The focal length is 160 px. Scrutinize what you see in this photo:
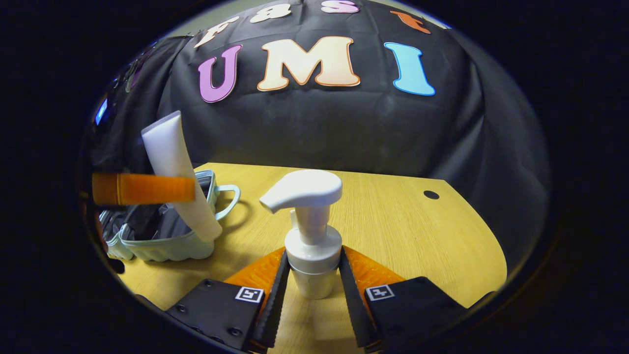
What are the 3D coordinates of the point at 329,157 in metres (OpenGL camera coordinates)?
(0.052, 0.096, -0.551)

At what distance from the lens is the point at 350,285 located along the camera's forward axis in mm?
86

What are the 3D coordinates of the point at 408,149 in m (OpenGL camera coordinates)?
(0.324, 0.126, -0.473)

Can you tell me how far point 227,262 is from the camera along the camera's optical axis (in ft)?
0.688

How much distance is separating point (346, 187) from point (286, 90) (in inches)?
16.84

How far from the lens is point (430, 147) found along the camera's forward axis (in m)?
0.446

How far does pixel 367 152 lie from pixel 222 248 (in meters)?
0.520

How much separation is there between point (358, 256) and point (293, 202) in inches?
3.46

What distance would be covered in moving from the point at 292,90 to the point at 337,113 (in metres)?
0.187

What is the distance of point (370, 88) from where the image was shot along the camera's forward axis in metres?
0.407

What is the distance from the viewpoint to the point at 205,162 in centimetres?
68.6

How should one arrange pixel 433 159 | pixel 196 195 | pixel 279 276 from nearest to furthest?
pixel 279 276 → pixel 196 195 → pixel 433 159

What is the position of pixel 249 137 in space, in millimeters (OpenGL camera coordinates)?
(-262, 198, -572)

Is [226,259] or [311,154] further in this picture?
[311,154]

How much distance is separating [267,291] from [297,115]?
1.787 feet

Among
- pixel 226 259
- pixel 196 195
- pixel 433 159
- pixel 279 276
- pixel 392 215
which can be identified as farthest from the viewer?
pixel 433 159

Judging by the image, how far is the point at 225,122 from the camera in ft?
1.828

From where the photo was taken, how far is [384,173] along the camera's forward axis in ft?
1.771

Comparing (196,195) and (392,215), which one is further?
(392,215)

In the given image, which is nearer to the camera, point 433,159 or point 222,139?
point 433,159

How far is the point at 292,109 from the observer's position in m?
0.494

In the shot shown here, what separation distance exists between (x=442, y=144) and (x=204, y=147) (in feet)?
3.462

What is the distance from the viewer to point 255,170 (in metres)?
0.579
